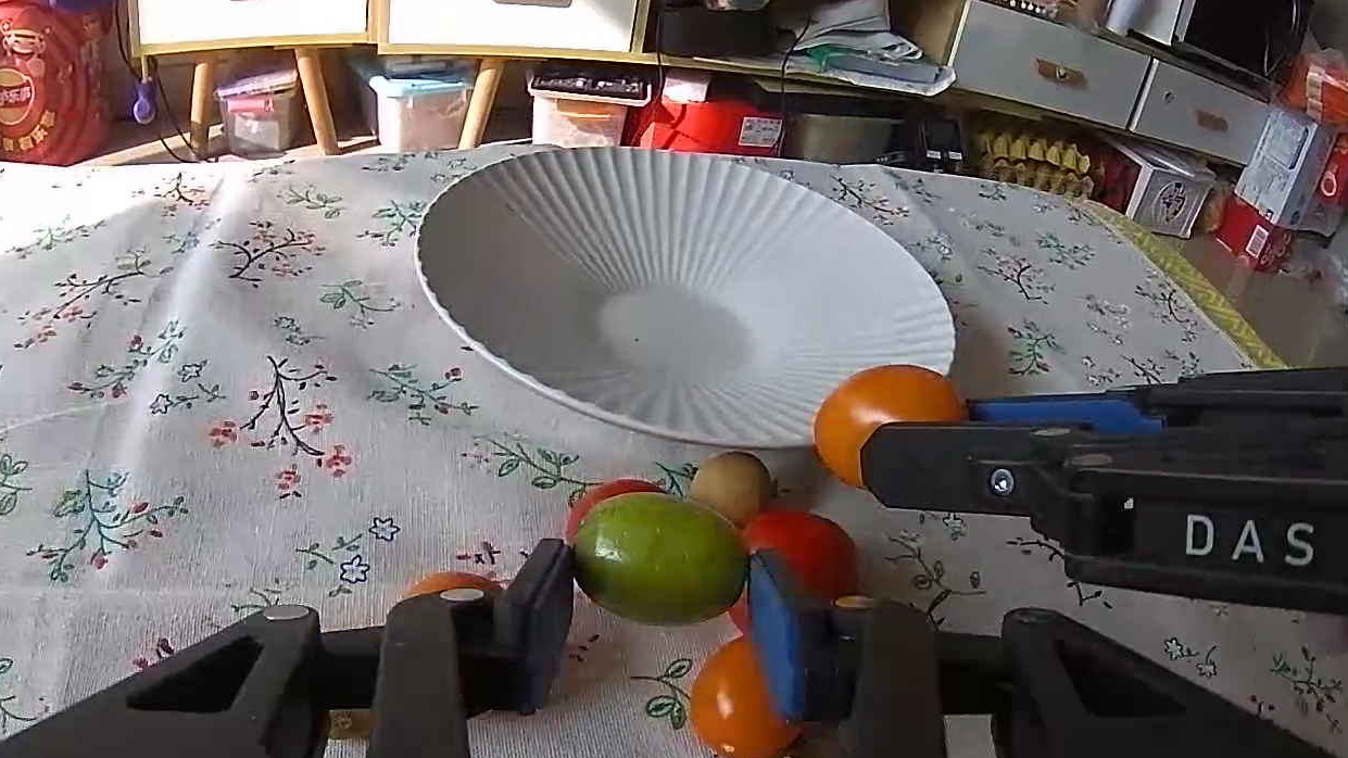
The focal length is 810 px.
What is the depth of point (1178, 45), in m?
1.226
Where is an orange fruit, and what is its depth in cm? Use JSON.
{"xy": [738, 705], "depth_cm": 18.1}
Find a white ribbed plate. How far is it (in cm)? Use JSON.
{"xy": [683, 287], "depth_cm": 35.0}
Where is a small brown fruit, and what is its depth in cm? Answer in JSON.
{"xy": [732, 488], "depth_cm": 23.9}
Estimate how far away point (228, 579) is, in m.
0.205
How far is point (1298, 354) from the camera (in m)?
1.216
